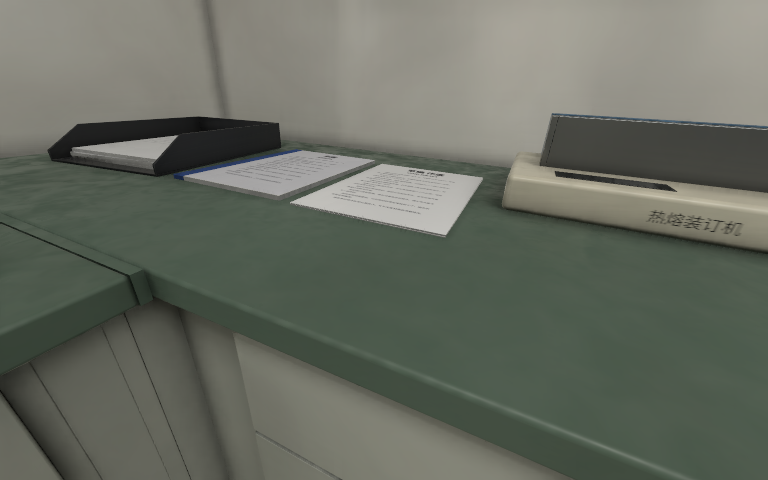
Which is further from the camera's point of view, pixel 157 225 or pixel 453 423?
pixel 157 225

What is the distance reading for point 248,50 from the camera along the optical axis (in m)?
0.85

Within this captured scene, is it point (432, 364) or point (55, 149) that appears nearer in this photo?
point (432, 364)

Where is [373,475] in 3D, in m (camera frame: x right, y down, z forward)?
(-0.009, 0.192, 0.251)

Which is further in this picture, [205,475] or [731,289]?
[205,475]

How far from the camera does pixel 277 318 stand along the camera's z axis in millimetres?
204

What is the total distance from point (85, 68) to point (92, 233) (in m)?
0.61

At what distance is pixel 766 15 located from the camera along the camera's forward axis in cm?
46.3

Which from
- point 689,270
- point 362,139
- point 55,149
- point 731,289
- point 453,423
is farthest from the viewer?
point 362,139

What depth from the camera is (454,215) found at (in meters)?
0.39

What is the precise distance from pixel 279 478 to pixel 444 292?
28.7 centimetres

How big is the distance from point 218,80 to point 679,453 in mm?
1172

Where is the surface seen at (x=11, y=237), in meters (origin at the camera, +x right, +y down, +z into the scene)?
(-0.351, -0.002, 0.289)

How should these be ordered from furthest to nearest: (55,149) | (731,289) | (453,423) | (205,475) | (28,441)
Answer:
(55,149)
(205,475)
(731,289)
(28,441)
(453,423)

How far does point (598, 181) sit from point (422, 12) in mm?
520

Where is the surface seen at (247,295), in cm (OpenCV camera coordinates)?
(-10.0, 4.1, 22.4)

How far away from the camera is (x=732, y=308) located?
236 millimetres

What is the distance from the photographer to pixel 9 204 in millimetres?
362

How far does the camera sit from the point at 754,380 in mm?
174

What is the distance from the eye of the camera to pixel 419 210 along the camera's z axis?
1.302 ft

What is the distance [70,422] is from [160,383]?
7.1 centimetres

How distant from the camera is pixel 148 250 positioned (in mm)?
278

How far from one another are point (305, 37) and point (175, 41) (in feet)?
1.15
